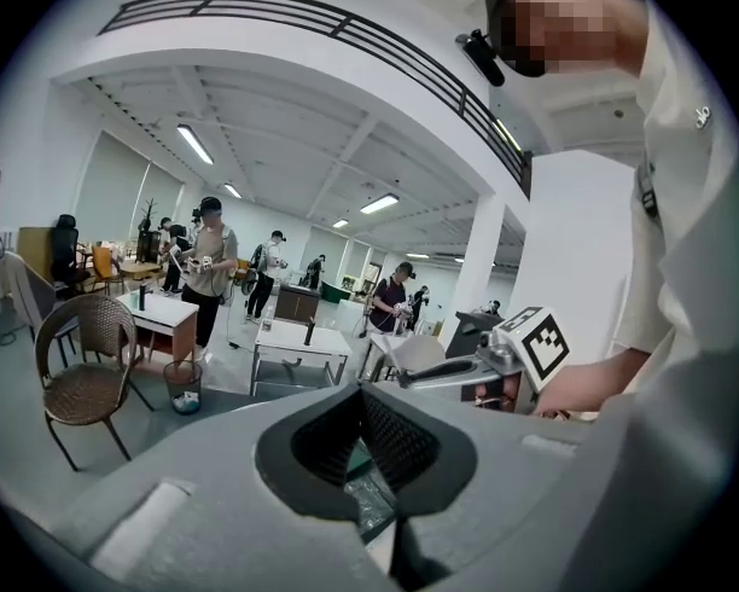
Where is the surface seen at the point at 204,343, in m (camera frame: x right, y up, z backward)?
(-1.895, -0.563, -1.620)

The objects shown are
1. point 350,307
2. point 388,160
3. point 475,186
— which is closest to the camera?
point 475,186

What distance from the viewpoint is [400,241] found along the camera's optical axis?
4.752 meters

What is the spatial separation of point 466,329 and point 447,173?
197.7 centimetres

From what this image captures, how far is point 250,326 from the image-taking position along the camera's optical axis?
2695mm

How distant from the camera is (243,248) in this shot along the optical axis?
4485 mm

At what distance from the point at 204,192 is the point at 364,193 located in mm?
4717

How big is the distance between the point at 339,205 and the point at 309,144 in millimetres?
2210

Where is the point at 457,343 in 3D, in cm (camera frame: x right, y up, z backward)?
(67.5, -36.8, -131.6)

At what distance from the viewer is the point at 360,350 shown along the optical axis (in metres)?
3.176

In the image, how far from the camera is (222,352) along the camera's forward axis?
180.2 cm

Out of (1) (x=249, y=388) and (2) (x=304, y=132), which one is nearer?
(1) (x=249, y=388)

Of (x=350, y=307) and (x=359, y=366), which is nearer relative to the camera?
(x=359, y=366)

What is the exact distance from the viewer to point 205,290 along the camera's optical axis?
1.454m

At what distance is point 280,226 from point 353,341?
3.863 m

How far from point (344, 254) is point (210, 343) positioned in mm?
3728

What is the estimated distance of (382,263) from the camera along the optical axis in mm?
4898

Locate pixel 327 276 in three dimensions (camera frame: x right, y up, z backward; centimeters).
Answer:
(-118.1, 56.7, -505.8)

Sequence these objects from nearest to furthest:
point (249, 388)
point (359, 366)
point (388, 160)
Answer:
point (249, 388) → point (388, 160) → point (359, 366)

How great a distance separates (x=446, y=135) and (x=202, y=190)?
6199mm

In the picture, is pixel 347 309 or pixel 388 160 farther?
pixel 347 309

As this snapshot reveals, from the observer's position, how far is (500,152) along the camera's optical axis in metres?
1.857

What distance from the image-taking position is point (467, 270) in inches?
72.30
